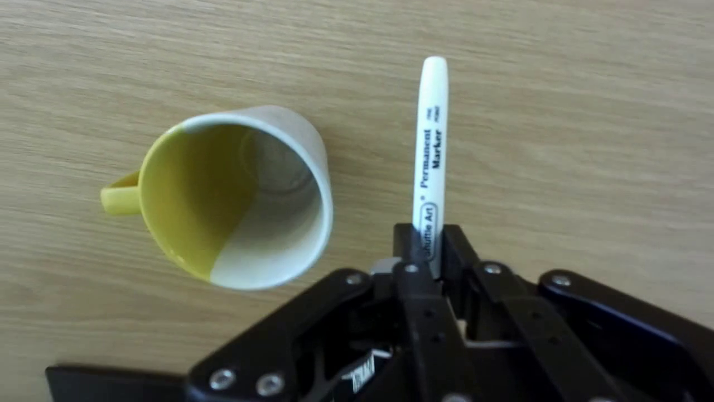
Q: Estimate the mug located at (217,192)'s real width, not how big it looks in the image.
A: Maybe 10.4 cm.
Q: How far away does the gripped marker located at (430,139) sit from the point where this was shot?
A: 15.7 cm or so.
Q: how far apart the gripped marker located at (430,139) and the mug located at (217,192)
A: About 17.4 cm.
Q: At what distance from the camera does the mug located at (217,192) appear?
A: 27.8 cm or so.
